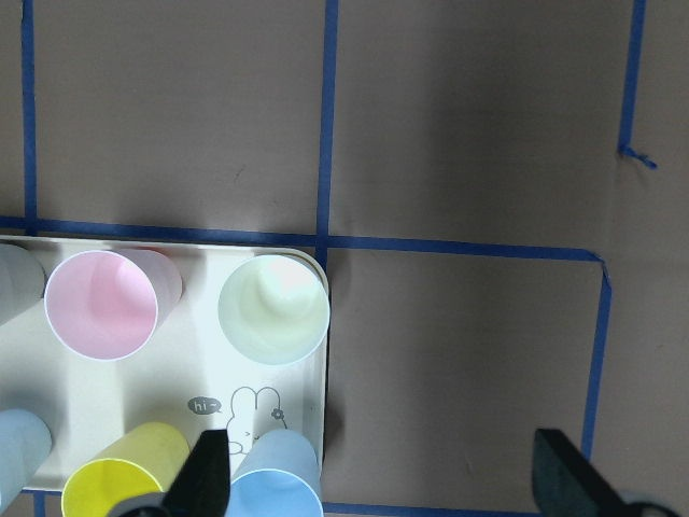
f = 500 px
<question>How should I move, left or right, to get my gripper in line with the cup seen at x=109, y=298?</question>
<answer>Left</answer>
<question>If the end effector travels 500 mm straight along where it's pointed, does it stop short of the cup seen at x=109, y=298? Answer yes or no.</question>
<answer>No</answer>
